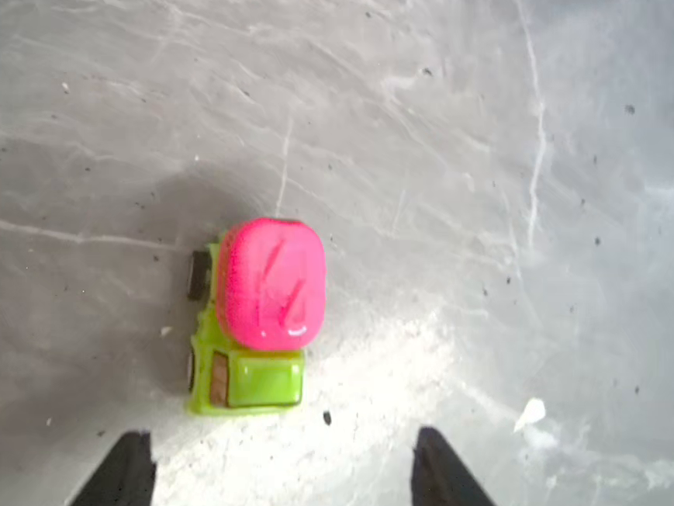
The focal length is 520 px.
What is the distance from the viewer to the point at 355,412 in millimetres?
173

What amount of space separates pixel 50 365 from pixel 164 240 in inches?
1.67

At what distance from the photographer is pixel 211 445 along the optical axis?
0.515 feet

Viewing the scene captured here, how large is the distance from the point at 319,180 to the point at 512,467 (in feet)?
0.370

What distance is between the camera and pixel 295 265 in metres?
0.126

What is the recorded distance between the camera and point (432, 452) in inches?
3.68

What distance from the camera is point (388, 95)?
171 mm

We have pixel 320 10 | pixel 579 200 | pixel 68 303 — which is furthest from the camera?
pixel 579 200

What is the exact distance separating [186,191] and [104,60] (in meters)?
0.042

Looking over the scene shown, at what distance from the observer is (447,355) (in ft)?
0.606

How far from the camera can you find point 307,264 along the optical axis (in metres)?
0.128

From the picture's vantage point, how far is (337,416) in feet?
0.561

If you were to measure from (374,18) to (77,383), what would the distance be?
0.450 feet

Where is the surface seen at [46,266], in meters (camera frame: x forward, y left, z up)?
(0.136, 0.079, -0.003)

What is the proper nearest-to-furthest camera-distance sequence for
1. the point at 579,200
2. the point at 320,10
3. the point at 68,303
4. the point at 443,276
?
the point at 68,303
the point at 320,10
the point at 443,276
the point at 579,200

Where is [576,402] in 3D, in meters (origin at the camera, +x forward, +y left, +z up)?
(0.206, -0.083, -0.047)

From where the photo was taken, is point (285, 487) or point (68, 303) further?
point (285, 487)

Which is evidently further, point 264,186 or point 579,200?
point 579,200

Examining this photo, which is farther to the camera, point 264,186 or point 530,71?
point 530,71

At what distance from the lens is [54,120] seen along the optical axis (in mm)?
134

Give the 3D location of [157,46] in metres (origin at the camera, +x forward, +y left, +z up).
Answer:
(0.142, 0.053, 0.057)

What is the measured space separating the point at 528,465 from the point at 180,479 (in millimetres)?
117

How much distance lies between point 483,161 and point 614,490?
0.120 metres
